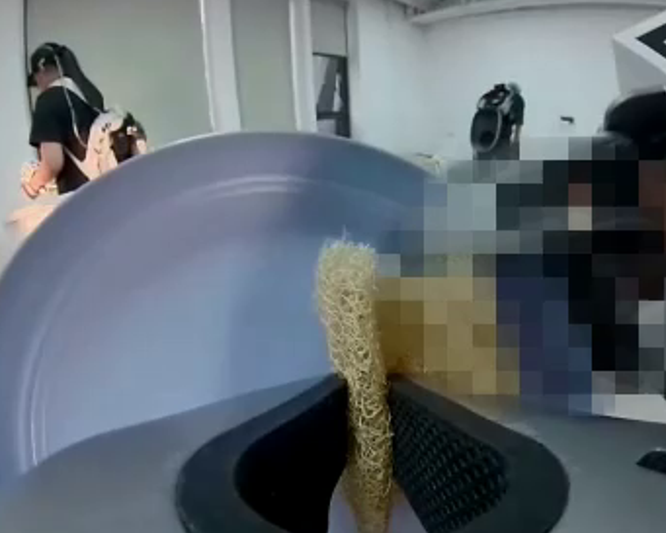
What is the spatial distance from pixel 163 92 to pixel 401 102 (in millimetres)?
3113

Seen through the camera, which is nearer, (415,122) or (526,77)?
(526,77)

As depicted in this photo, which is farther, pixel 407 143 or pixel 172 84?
pixel 407 143

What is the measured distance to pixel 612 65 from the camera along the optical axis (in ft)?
6.937

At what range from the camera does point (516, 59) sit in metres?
2.900

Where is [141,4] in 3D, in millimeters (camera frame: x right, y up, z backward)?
(-1692, 2136, -1719)

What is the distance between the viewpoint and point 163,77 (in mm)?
2101

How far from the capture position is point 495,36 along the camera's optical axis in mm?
2939

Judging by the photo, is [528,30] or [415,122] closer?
[528,30]

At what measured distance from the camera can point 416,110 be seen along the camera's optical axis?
4.055 meters

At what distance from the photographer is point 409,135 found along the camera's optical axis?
4.107 m

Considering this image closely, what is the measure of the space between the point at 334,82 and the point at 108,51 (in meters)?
2.493

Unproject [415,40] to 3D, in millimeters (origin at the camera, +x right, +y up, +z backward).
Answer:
(1191, 3396, -3572)

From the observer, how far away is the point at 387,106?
3661 millimetres

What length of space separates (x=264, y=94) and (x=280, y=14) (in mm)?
934

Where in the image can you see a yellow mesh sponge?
(354, 360)

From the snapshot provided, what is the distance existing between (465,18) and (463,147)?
6.336 feet

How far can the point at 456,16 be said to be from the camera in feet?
10.303
